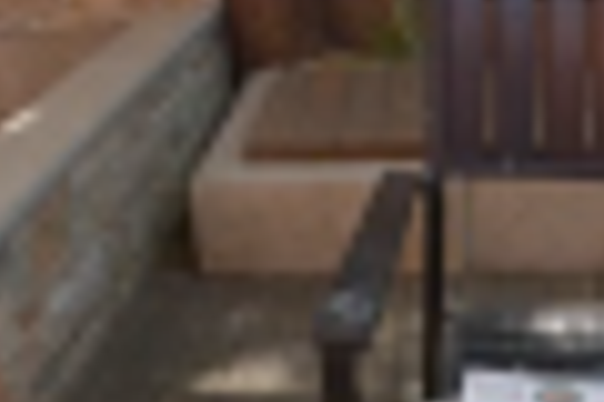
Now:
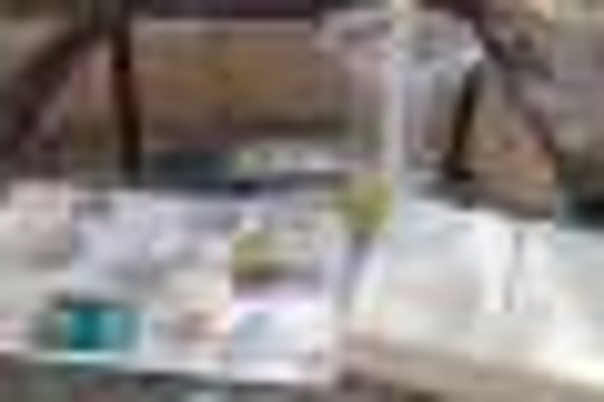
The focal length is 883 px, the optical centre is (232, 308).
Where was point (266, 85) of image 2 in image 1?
[515, 236]
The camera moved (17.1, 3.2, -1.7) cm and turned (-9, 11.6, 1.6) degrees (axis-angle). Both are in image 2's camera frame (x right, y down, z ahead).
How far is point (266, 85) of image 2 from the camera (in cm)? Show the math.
Match in image 1: (515, 236)
Lens distortion: too large to triangulate
Estimated depth ≈ 219.6 cm
